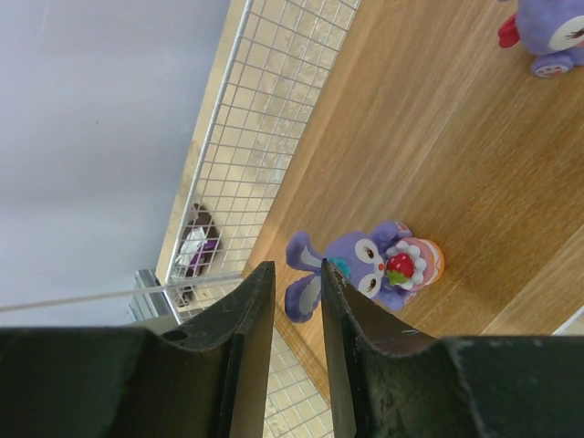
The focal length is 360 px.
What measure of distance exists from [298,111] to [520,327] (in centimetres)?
20.4

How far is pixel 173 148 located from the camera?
43.7 centimetres

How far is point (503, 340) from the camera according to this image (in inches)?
1.31

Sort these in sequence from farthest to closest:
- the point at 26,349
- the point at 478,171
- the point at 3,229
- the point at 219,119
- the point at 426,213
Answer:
the point at 3,229
the point at 219,119
the point at 426,213
the point at 478,171
the point at 26,349

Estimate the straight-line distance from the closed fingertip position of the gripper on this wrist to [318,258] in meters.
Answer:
0.016

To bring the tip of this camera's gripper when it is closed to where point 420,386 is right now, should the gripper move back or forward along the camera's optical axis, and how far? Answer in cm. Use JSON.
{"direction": "back", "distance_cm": 11.1}

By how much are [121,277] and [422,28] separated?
0.504m

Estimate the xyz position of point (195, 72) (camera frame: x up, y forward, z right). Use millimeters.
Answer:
(168, 395, -115)

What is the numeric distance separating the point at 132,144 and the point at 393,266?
13.80 inches

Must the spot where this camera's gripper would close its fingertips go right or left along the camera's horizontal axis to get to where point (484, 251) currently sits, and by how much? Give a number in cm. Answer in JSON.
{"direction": "right", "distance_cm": 9.1}

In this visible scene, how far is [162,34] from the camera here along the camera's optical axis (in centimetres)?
35.7

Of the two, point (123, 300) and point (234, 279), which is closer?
point (234, 279)

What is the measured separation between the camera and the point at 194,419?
0.051m

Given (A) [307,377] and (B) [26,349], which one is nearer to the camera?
(B) [26,349]

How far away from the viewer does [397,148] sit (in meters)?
0.205

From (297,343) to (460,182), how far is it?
0.166m

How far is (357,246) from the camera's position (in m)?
0.179

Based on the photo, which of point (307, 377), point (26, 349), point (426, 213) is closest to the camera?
point (26, 349)

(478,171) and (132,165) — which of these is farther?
(132,165)

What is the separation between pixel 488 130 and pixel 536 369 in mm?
164

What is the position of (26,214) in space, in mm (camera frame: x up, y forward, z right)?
(11, 398, -307)

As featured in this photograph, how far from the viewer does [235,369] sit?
6.4cm

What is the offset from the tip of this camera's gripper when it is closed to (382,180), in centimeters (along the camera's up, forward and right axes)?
(4.4, 6.3, 5.1)

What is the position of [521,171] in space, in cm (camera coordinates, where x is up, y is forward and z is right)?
(2.4, 15.9, 10.0)

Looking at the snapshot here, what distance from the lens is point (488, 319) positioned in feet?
0.563

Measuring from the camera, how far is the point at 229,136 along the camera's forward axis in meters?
0.351

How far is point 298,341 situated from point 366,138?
0.155 metres
